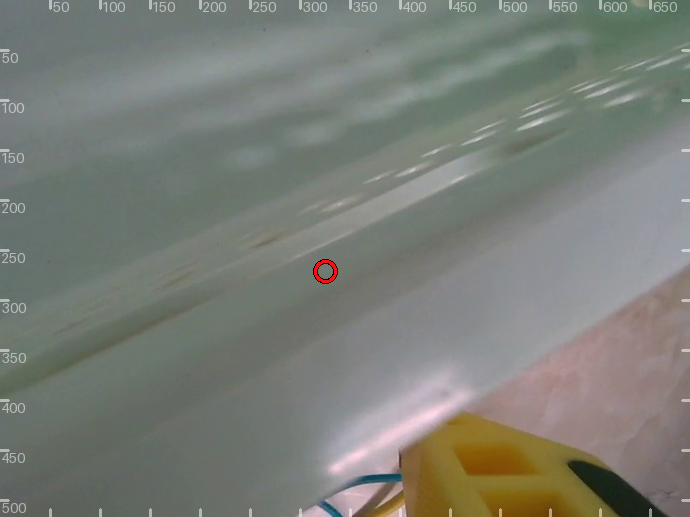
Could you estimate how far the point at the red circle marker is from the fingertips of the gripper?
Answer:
About 39mm
